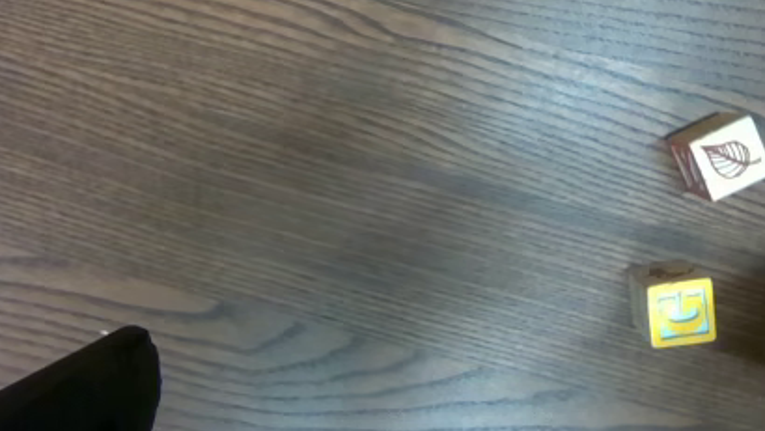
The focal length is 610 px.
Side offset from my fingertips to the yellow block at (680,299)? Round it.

10 cm right, more or less.

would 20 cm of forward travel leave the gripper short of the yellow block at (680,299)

No

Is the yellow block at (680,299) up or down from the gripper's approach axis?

Go down.

